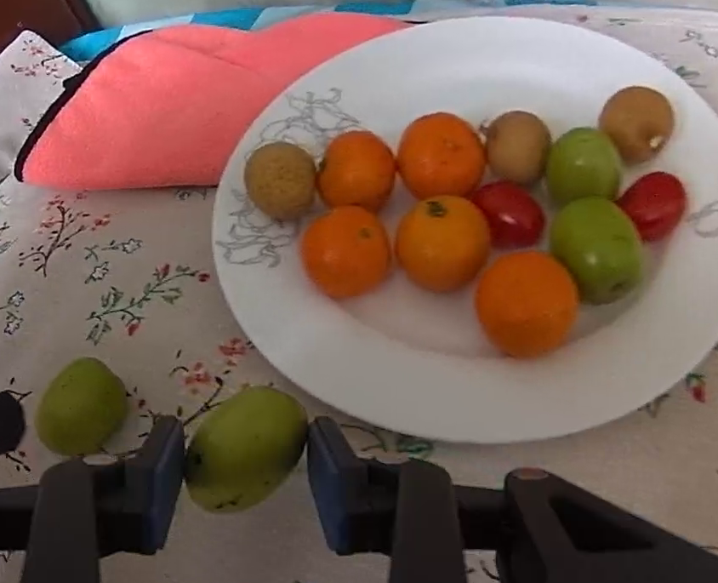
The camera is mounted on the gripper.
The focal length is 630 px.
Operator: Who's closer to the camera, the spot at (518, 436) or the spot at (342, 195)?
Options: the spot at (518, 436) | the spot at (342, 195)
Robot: the spot at (518, 436)
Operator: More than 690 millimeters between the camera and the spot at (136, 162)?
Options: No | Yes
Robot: No
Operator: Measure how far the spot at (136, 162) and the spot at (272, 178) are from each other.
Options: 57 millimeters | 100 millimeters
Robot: 100 millimeters
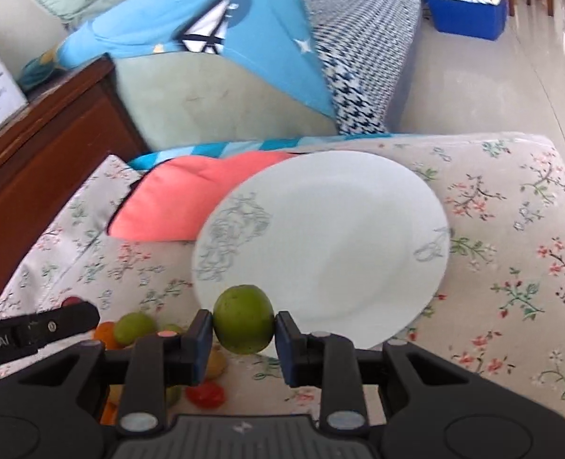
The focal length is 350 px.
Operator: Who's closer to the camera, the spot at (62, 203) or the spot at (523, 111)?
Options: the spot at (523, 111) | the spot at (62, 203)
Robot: the spot at (62, 203)
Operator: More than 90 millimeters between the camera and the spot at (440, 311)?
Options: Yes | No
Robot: Yes
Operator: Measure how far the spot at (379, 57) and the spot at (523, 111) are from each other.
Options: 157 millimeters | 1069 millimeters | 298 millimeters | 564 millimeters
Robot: 564 millimeters
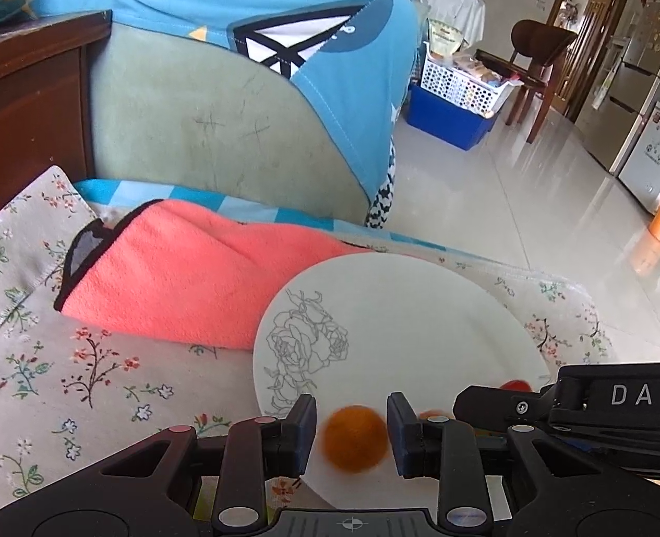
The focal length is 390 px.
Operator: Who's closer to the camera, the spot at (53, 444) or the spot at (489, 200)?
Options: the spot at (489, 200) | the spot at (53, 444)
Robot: the spot at (53, 444)
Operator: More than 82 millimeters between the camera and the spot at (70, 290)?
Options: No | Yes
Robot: Yes
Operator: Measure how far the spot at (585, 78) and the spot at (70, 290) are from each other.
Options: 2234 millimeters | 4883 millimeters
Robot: 4883 millimeters
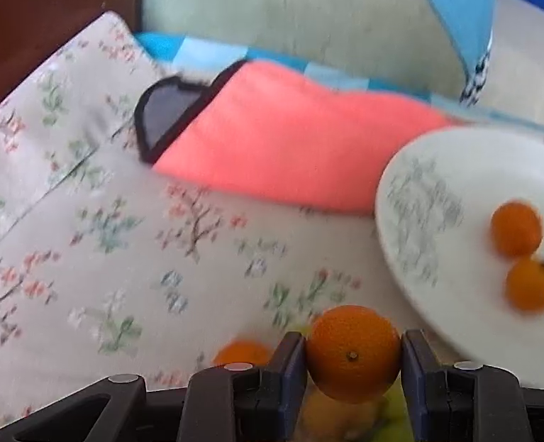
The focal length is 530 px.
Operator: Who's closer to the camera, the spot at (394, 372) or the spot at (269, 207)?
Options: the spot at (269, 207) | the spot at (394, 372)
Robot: the spot at (394, 372)
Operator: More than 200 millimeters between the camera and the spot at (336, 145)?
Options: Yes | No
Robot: Yes
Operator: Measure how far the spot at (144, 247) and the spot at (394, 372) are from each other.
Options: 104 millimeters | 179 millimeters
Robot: 179 millimeters
